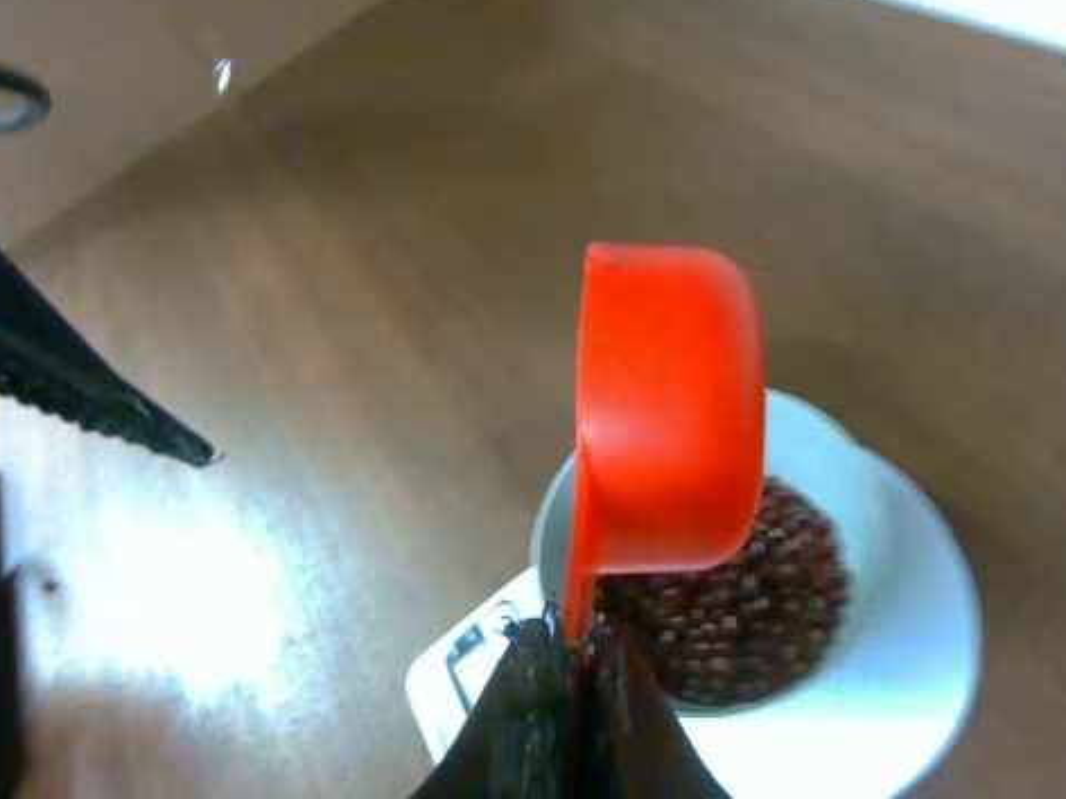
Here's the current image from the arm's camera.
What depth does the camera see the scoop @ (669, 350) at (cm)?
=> 10.5
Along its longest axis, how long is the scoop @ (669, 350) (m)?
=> 0.051
